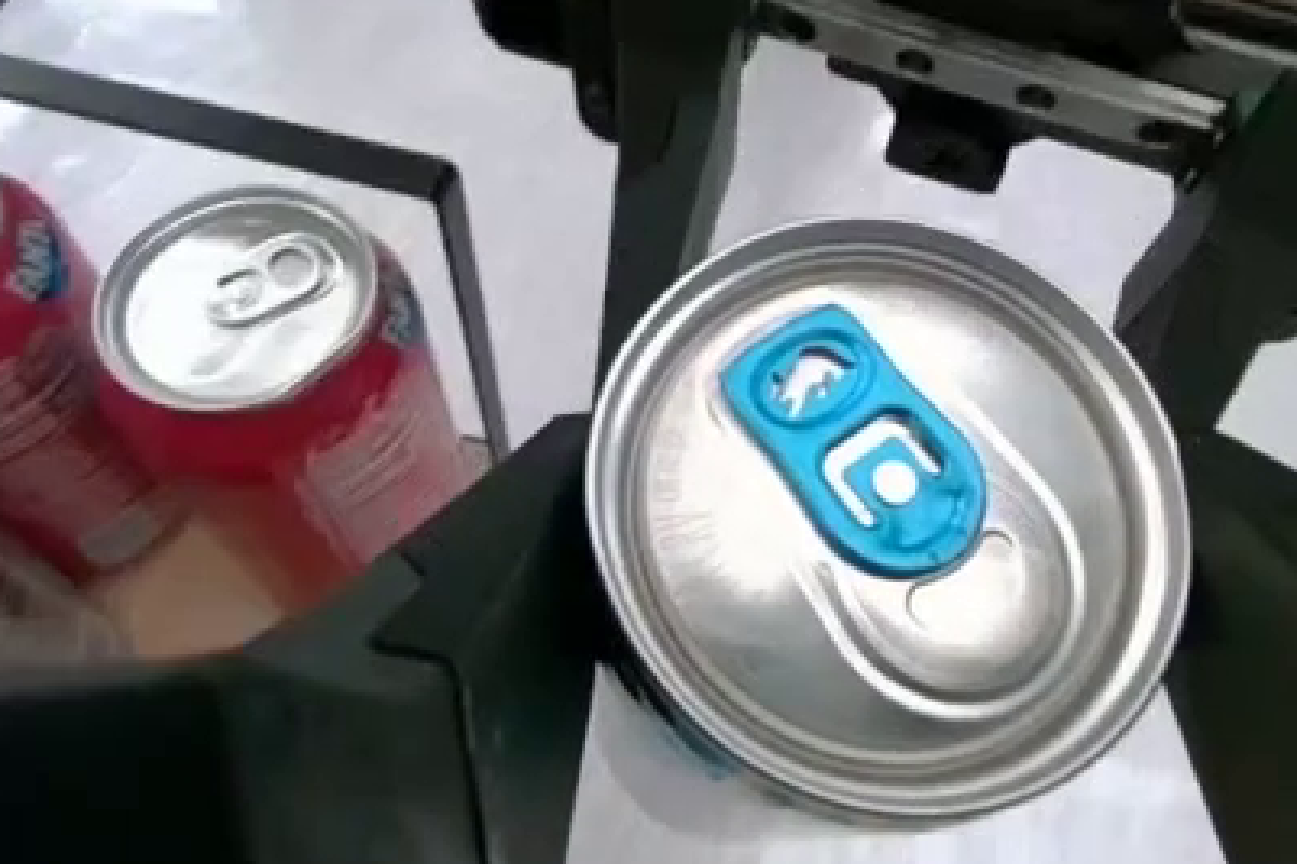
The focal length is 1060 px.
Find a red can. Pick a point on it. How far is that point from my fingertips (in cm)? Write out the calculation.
Where the fingertips would meet: at (853, 482), depth ≈ 10.9 cm
Red can: at (276, 396), depth ≈ 19.9 cm
Forward = object depth - fingertip depth = 19.9 - 10.9 = 9.0 cm
Right of the fingertips ≈ -10.0 cm
Down from the fingertips ≈ -0.1 cm
Straight-line distance = √(forward² + right² + down²) = √(9.0² + (-10.0)² + (-0.1)²) = 13.5 cm
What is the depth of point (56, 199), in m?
0.408
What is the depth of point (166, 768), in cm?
3.6
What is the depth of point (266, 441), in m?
0.204
